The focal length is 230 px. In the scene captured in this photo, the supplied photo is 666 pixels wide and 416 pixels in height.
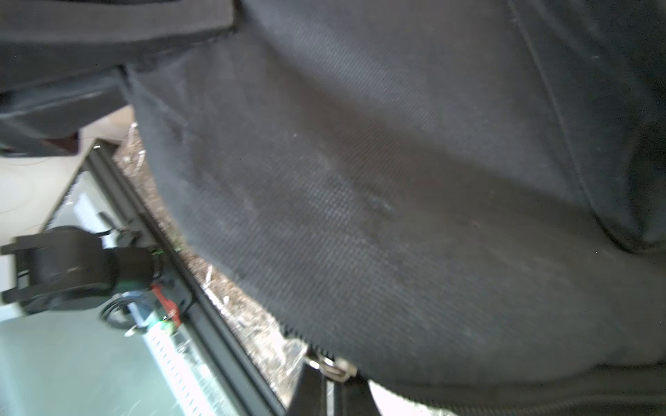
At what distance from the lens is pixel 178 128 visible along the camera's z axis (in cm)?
6.4

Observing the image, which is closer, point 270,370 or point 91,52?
point 91,52

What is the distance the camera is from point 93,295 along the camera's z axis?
0.29 metres

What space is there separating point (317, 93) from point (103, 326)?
22.69 inches

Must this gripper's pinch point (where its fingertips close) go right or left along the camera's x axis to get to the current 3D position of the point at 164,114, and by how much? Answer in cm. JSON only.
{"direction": "left", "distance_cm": 4.8}

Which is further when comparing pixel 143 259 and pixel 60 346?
pixel 60 346

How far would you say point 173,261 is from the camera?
37.8 cm

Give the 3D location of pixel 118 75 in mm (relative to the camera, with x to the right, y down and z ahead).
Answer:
(-68, -39, 75)

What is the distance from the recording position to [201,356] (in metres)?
0.34

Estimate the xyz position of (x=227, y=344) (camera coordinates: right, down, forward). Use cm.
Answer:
(-14.7, 18.1, 33.0)

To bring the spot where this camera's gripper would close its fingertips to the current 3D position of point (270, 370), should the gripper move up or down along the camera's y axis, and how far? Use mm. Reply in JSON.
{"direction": "down", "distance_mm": 149}

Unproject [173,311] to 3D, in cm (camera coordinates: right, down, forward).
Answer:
(-24.0, 14.8, 35.5)

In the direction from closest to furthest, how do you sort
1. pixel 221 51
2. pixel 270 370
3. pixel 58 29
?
pixel 58 29
pixel 221 51
pixel 270 370

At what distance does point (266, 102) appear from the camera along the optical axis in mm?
71

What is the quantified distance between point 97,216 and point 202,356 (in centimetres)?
31.1

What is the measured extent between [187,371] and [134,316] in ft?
0.42

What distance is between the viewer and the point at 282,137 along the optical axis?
6.6 centimetres

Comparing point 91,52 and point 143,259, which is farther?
point 143,259

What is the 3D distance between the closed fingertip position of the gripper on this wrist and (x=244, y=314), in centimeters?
27.9

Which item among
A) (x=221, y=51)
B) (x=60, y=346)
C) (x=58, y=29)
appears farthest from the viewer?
(x=60, y=346)

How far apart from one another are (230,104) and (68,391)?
661 millimetres

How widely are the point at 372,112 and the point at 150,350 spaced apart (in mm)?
487

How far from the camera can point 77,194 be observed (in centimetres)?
48.7

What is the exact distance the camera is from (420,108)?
0.290 ft

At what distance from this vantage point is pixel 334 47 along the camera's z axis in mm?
88

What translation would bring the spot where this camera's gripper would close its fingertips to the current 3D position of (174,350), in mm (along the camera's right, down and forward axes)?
(-241, 154, 262)

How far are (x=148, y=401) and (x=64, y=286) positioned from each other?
22.4 cm
